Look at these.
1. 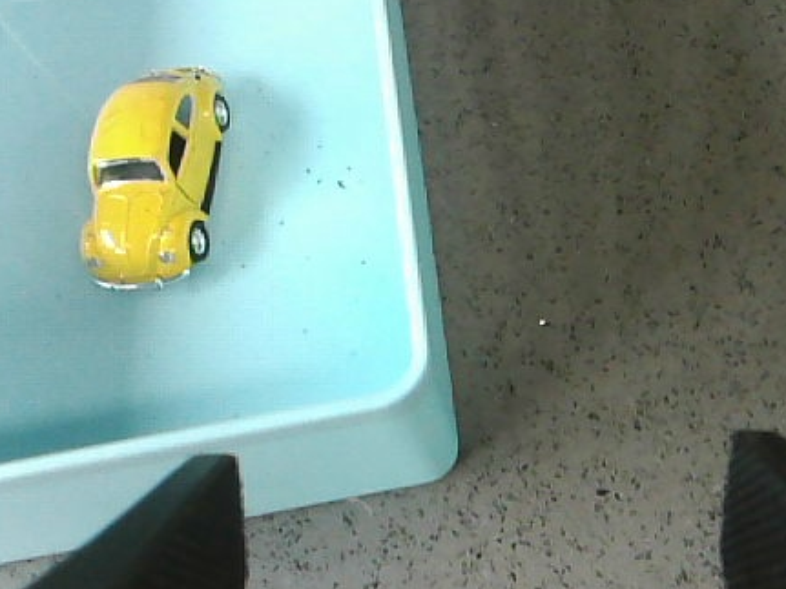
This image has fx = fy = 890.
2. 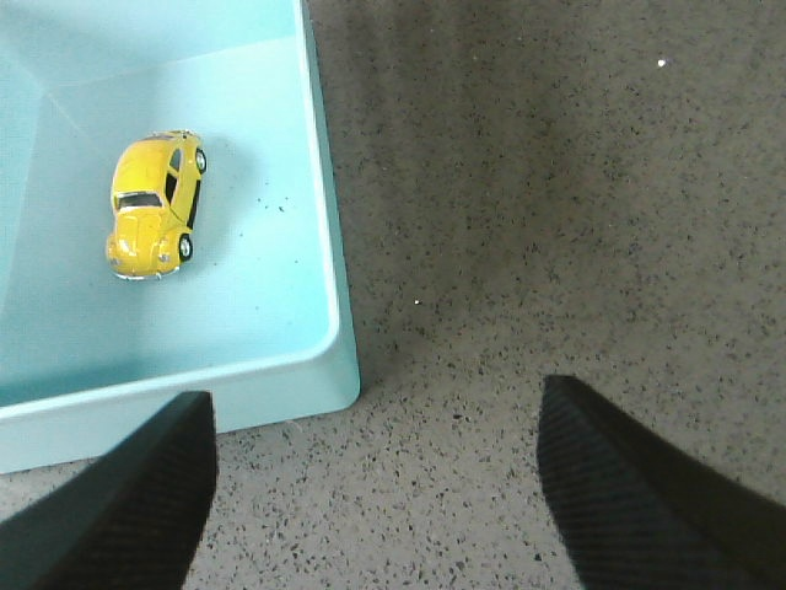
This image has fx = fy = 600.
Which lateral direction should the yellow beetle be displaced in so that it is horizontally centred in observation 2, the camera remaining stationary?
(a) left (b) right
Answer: b
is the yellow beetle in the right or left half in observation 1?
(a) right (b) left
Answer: b
